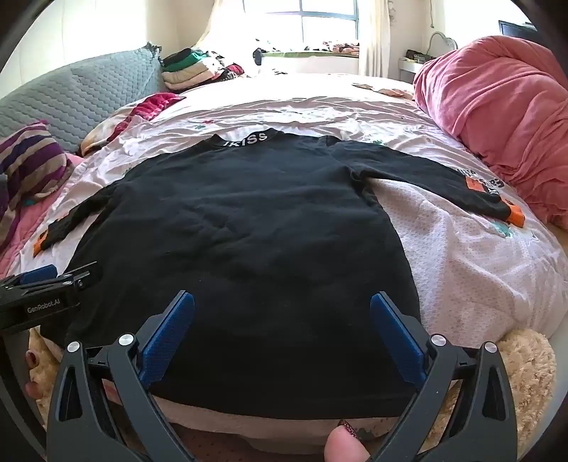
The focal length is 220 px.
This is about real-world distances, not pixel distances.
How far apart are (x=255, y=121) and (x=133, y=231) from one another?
0.444 m

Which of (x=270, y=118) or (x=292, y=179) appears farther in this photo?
(x=270, y=118)

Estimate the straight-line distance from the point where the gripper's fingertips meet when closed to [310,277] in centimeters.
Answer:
5.5

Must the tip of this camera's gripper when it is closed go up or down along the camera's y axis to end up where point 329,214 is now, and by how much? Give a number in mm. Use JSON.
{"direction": "up", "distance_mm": 57}

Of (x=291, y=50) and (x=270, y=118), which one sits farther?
(x=291, y=50)

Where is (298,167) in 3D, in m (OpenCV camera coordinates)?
(0.025, -0.102, 0.329)

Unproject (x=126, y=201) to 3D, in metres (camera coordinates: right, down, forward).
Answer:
(-0.255, -0.052, 0.288)

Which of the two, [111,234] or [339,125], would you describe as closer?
[111,234]

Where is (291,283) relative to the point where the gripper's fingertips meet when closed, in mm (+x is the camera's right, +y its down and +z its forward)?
(7, 5, 48)

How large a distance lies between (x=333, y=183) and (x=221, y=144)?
27.3 centimetres

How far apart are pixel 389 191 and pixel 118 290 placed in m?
0.331

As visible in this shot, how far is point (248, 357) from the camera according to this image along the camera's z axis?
140 millimetres

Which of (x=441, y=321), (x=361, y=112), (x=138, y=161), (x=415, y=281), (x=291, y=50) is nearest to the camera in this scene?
(x=441, y=321)

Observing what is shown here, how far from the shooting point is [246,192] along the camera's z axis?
285mm

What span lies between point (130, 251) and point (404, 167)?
1.350ft

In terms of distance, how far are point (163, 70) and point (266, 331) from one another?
7.389 feet

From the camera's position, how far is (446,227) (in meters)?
0.174

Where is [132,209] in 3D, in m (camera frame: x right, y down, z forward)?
(-0.228, -0.036, 0.274)

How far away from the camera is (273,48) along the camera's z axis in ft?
6.989

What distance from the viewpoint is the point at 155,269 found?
19.6 centimetres

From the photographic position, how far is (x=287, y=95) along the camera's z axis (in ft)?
2.522

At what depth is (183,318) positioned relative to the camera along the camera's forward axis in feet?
0.312

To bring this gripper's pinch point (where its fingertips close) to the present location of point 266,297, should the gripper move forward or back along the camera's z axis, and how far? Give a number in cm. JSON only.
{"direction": "forward", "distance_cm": 4.2}

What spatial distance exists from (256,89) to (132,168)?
2.798ft

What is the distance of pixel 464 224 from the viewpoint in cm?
19.3

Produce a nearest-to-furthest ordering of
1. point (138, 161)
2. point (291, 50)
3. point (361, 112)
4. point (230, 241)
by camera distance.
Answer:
point (230, 241) → point (138, 161) → point (361, 112) → point (291, 50)

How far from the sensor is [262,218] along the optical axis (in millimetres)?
242
